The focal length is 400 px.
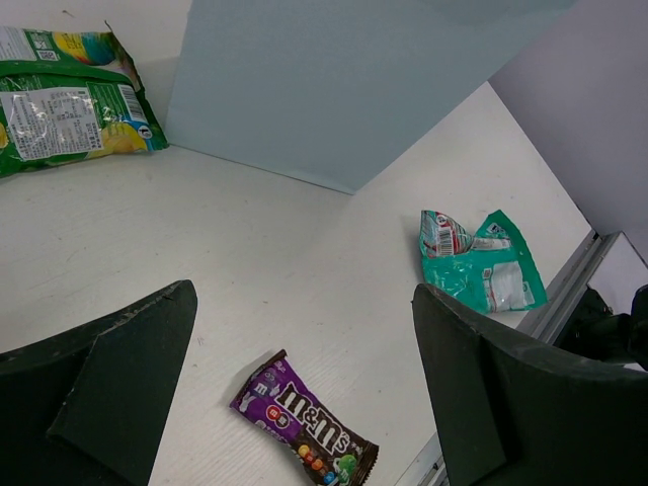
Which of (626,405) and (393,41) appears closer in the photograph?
(626,405)

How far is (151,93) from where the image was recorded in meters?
0.380

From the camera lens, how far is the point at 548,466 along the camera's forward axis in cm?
6.6

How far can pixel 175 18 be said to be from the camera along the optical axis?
1.397 ft

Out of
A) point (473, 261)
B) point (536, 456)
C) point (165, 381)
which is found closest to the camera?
point (536, 456)

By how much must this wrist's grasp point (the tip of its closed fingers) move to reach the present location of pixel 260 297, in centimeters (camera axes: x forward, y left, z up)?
(20.9, 4.5, -2.8)

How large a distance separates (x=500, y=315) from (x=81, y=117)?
491mm

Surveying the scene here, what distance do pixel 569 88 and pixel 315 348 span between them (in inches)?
24.89

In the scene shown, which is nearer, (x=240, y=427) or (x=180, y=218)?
(x=240, y=427)

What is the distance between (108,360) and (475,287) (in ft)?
1.395

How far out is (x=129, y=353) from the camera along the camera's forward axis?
0.100m

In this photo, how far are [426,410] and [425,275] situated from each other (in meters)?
0.141

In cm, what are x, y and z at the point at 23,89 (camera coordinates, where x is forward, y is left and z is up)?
(29.1, 21.6, 11.6)

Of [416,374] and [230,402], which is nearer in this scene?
[230,402]

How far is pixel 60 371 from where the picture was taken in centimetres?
7.3

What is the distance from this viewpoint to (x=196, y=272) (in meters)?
0.340

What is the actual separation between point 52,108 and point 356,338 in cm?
32.2

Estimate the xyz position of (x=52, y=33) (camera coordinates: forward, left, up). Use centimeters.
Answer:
(32.0, 21.5, 17.3)

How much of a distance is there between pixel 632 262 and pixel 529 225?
0.264 metres

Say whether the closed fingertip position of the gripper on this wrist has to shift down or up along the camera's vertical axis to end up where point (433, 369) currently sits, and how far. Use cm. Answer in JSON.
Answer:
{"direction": "down", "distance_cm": 2.1}

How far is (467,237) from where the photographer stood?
0.447 metres

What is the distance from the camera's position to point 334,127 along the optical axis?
0.338m

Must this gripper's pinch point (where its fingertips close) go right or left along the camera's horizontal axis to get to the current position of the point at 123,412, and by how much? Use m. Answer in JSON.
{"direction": "left", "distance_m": 0.042}

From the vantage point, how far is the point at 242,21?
251 mm

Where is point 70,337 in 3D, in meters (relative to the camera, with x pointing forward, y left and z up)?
(0.091, 0.057, -0.021)

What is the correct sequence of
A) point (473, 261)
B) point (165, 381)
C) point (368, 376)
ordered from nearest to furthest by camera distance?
point (165, 381), point (368, 376), point (473, 261)

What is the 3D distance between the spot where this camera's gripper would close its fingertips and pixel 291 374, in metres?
0.202
